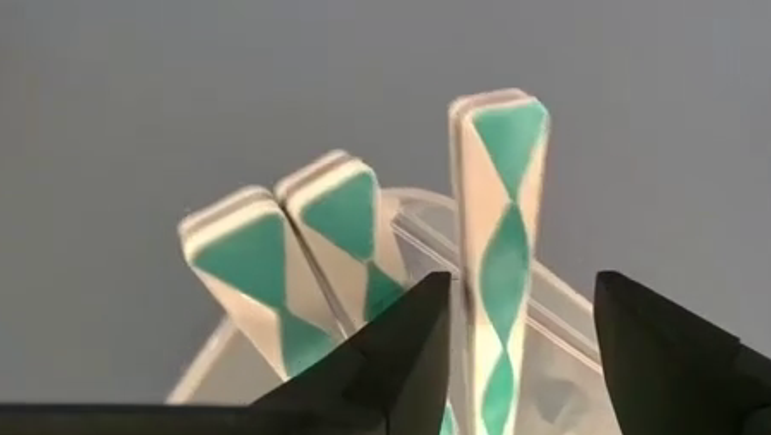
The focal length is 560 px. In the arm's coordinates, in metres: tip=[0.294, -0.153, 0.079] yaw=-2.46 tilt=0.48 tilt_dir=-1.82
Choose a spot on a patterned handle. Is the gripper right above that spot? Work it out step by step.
Patterned handle: at (491, 294)
Where the gripper would land: (409, 239)
Error right in the image ≈ -0.011 m (measured in the arm's xy plane; from this camera angle, the point appears right of the landing spot)
Error up in the image ≈ 0.004 m
Image right, in the arm's axes = (cos(yaw), sin(yaw)) = (cos(-2.46), sin(-2.46)) = (-0.777, -0.630)
Image up, in the arm's axes = (-sin(yaw), cos(yaw)) = (0.630, -0.777)
Move = error right × image right + error up × image up = -0.011 × (-0.777, -0.630) + 0.004 × (0.630, -0.777) = (0.011, 0.004) m
New position = tip + move = (0.294, -0.153) + (0.011, 0.004) = (0.305, -0.149) m
Distance to move = √(0.011² + 0.004²) = 0.012 m
Lined up (within 0.02 m)? 0.012 < 0.02, so yes
